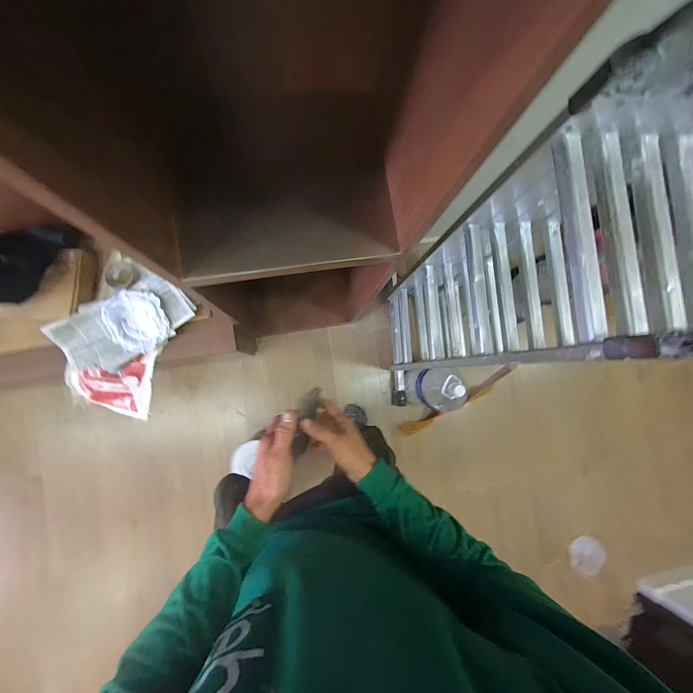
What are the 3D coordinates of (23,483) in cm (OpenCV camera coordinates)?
(-130.0, 55.3, 123.6)

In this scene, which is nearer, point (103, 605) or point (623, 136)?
point (623, 136)

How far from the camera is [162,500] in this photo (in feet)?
4.166

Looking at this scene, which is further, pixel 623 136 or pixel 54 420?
pixel 54 420

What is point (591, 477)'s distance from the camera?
1.498m

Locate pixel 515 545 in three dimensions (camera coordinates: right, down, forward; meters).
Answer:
(0.782, 0.924, 1.426)

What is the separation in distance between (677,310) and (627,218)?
0.150 metres

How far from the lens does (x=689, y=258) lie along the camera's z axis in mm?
465

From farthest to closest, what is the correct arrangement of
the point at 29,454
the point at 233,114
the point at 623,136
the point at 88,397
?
1. the point at 29,454
2. the point at 88,397
3. the point at 233,114
4. the point at 623,136

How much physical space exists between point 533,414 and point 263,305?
1.381 metres

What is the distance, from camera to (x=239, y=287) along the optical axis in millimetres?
1243

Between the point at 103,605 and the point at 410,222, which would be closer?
the point at 410,222

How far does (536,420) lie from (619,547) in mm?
701

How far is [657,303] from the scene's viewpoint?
1.486 feet

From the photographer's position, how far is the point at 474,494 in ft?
4.781

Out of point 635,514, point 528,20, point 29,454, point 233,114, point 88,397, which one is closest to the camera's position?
point 528,20

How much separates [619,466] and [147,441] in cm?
217.5

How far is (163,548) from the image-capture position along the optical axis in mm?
1229

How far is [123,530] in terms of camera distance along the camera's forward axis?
1.274 meters

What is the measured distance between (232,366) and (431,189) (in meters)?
1.145

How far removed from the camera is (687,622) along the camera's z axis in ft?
4.524

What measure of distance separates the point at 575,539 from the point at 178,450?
1.845 m

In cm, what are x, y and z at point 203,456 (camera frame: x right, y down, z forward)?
(-61.2, 46.8, 131.0)
